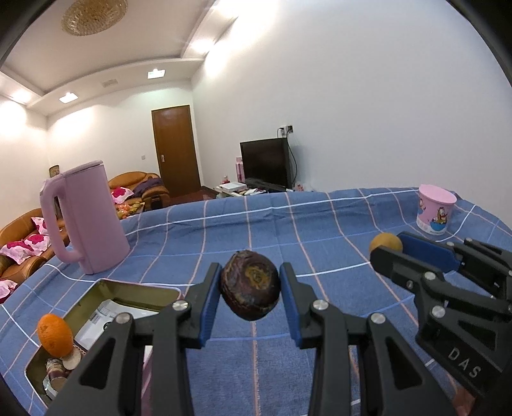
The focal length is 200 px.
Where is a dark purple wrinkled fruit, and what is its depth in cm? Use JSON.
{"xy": [249, 279], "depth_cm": 10.2}
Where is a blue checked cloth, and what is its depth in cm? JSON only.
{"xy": [324, 234], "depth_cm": 35.4}
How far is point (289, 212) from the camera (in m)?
0.388
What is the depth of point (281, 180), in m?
1.701
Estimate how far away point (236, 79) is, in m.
2.035
